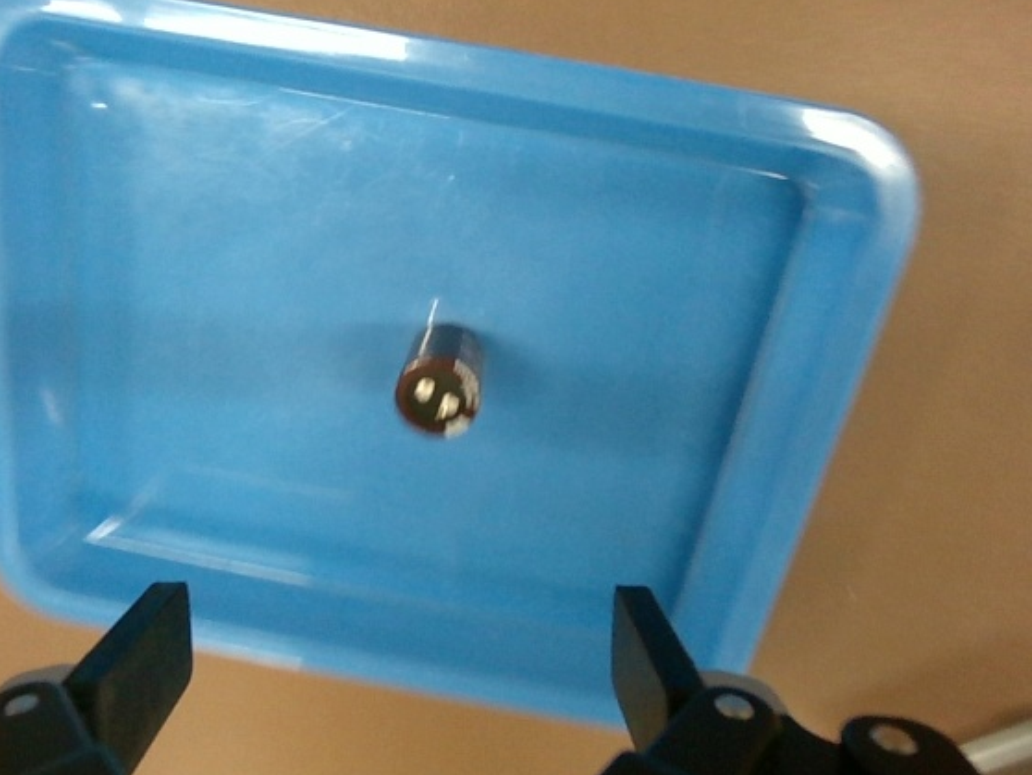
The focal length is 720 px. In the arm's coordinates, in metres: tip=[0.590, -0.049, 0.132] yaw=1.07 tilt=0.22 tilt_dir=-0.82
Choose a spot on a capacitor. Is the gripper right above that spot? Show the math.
Capacitor: at (437, 391)
Where the gripper would land: (445, 400)
Error right in the picture ≈ 0.002 m
Error up in the picture ≈ 0.024 m
Picture right, in the arm's axes = (cos(yaw), sin(yaw)) = (cos(1.07), sin(1.07)) = (0.480, 0.877)
Picture up, in the arm's axes = (-sin(yaw), cos(yaw)) = (-0.877, 0.480)
Move = error right × picture right + error up × picture up = 0.002 × (0.480, 0.877) + 0.024 × (-0.877, 0.480) = (-0.020, 0.013) m
Goal = tip + move = (0.590, -0.049) + (-0.020, 0.013) = (0.570, -0.036) m
Distance to move = √((-0.020)² + 0.013²) = 0.024 m
Lined up (within 0.02 m)? 0.024 ≥ 0.02, so no
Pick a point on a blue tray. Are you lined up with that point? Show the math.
Blue tray: at (224, 206)
Where the gripper would land: (445, 400)
Error right in the picture ≈ -0.084 m
Error up in the picture ≈ 0.081 m
Picture right, in the arm's axes = (cos(yaw), sin(yaw)) = (cos(1.07), sin(1.07)) = (0.480, 0.877)
Picture up, in the arm's axes = (-sin(yaw), cos(yaw)) = (-0.877, 0.480)
Move = error right × picture right + error up × picture up = -0.084 × (0.480, 0.877) + 0.081 × (-0.877, 0.480) = (-0.111, -0.035) m
Goal = tip + move = (0.590, -0.049) + (-0.111, -0.035) = (0.479, -0.084) m
Distance to move = √((-0.111)² + (-0.035)²) = 0.116 m
Lined up (within 0.02 m)? 0.116 ≥ 0.02, so no
